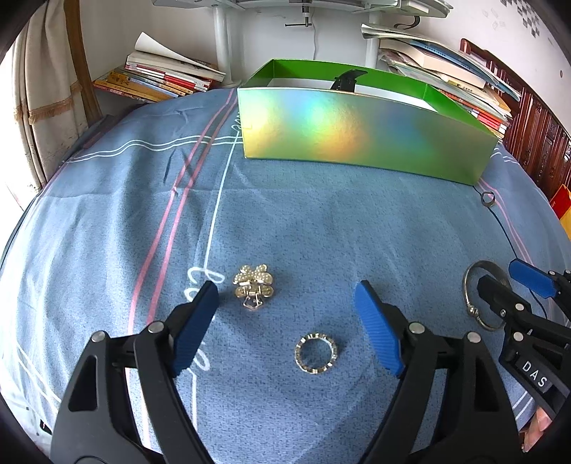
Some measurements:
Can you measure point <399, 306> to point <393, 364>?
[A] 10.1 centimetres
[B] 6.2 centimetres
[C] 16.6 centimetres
[B]
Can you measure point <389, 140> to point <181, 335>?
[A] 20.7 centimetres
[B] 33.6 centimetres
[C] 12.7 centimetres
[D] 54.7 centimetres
[A]
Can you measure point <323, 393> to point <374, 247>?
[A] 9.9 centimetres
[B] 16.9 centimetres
[A]
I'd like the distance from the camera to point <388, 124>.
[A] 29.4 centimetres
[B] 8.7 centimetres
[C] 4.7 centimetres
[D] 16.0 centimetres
[D]
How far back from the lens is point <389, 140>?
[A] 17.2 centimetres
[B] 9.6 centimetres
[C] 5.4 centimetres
[A]
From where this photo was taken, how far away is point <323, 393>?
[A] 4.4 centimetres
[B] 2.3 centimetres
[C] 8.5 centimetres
[C]
